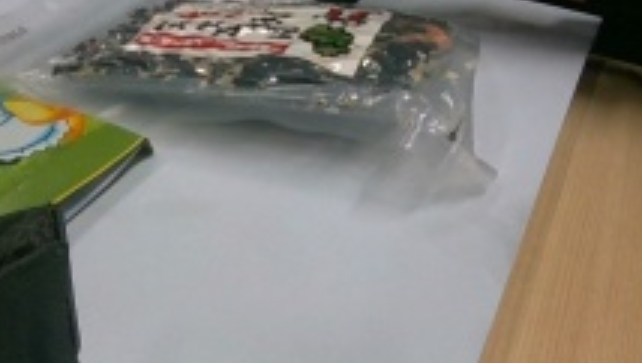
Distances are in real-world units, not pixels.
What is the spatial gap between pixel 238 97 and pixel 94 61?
3.26 inches

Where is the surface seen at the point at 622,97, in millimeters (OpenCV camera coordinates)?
(196, -55, 424)

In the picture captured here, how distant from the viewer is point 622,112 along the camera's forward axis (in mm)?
408

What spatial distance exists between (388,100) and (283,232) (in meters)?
0.079

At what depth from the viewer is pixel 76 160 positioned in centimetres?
24.9

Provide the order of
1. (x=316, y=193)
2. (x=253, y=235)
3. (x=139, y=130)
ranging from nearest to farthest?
(x=253, y=235) < (x=316, y=193) < (x=139, y=130)

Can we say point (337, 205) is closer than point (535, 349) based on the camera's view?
No

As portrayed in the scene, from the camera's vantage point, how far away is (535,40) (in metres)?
0.431

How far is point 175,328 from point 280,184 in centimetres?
8.8

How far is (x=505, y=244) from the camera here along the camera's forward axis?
25.6 cm

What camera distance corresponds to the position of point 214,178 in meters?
0.274

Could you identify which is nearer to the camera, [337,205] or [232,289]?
[232,289]

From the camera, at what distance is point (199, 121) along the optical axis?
311mm

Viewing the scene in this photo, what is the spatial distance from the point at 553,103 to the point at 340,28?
12.7cm

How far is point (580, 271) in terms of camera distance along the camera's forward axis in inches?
10.96

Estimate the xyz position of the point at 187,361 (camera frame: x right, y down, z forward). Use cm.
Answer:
(-4.0, 5.5, 19.5)

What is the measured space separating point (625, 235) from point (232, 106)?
19.3cm

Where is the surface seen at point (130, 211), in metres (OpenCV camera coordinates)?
(-0.073, 0.012, 0.251)

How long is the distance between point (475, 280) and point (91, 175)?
0.486 feet

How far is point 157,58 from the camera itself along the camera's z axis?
1.024 ft

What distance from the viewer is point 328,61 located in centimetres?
30.7

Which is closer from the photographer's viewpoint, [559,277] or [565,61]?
[559,277]

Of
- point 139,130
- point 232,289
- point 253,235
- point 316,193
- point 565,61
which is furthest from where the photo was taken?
point 565,61
